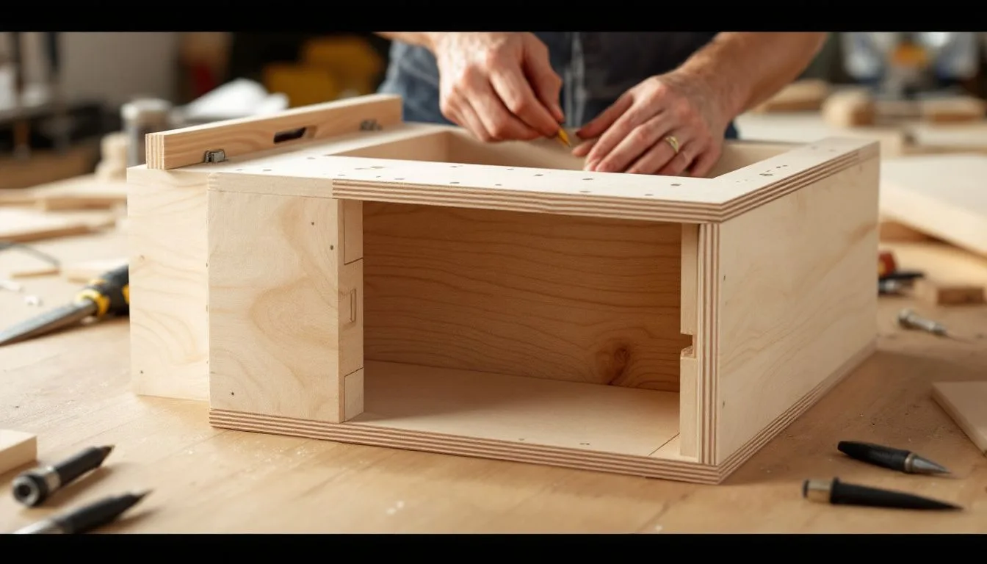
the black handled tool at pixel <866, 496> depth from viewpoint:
1484 mm
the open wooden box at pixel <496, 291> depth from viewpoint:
1784 mm
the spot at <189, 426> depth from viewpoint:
1654 mm
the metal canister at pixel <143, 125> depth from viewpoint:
2523 mm
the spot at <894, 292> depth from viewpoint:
2109 mm
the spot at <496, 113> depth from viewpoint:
1896 mm
